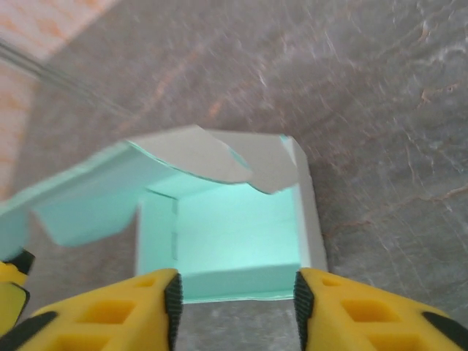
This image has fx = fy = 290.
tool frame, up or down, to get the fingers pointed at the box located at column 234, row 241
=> down
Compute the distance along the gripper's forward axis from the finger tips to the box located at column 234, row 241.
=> roughly 128 mm
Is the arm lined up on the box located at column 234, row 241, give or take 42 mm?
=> no
